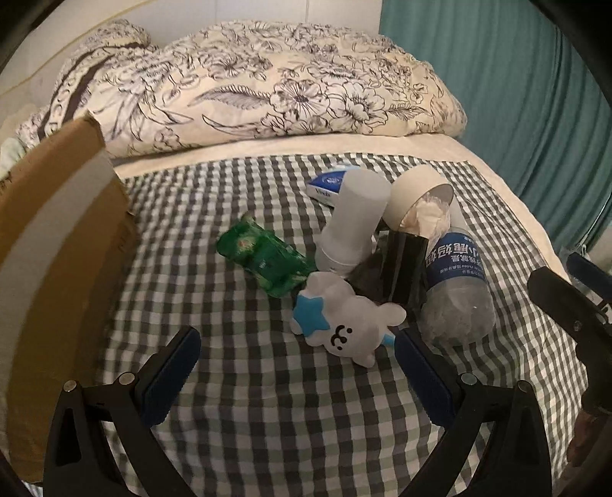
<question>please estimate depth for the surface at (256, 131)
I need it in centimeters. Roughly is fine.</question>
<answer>Approximately 35cm.</answer>
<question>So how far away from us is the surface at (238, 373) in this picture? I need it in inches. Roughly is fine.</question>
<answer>Roughly 6in.</answer>
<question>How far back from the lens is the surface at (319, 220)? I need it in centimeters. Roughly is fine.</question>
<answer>25cm or so.</answer>
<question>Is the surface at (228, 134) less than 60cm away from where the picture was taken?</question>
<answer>Yes</answer>
